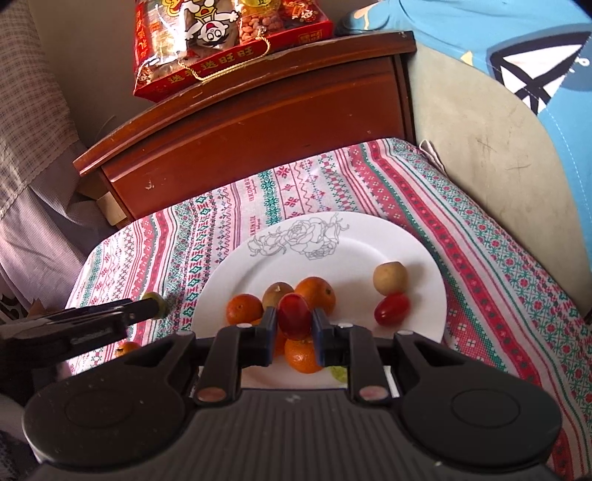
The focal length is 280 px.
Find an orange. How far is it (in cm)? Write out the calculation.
Pixel: (317, 291)
Edges: (304, 279), (332, 311)
Apparent size = √((332 - 304)² + (311 - 279)²) = 43 px
True size ≈ 3.2 cm
Distance = focal length × true size / apparent size = 280 × 3.2 / 43 = 20.8 cm
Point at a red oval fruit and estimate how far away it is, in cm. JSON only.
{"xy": [393, 308], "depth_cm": 17.9}
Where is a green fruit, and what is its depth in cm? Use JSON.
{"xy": [337, 374], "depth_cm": 16.4}
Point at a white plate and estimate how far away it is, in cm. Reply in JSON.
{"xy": [340, 248], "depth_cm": 25.9}
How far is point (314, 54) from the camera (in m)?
0.264
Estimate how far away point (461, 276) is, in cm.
19.4
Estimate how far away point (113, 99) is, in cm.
58.7
